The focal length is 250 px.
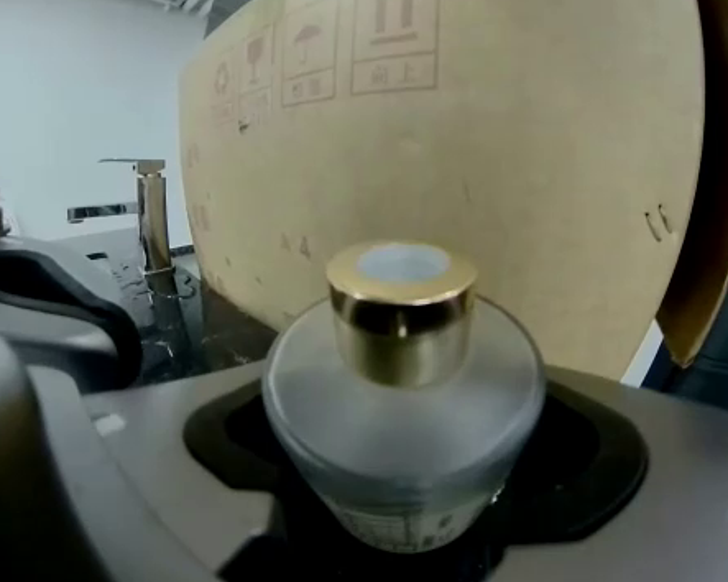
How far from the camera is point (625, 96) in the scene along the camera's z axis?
4.7 centimetres

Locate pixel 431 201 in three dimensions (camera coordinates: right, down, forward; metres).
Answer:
(0.034, -0.045, 0.117)

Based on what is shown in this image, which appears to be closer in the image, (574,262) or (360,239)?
(574,262)

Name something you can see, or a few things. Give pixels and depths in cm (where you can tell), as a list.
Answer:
- frosted glass bottle [403,424]
- metal faucet [152,219]
- large cardboard box [456,102]: 8.8 cm
- gold cap [400,309]
- dark counter [217,341]: 24.7 cm

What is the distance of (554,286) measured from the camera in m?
0.104

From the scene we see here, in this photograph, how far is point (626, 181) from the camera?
0.212 ft

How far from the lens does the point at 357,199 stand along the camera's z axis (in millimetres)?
140

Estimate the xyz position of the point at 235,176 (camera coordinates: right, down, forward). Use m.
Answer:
(-0.119, -0.097, 0.202)

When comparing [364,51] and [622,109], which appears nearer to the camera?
[622,109]

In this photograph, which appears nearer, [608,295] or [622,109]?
[622,109]

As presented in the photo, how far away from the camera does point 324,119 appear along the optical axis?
0.416 ft

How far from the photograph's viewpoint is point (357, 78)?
0.105m

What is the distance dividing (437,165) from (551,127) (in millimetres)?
56

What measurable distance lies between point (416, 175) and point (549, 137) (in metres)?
0.067

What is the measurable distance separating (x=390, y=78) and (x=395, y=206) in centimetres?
6.8

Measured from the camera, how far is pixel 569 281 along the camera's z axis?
9.9 cm

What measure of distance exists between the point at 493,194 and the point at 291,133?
0.440 ft

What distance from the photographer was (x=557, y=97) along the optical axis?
0.064 meters
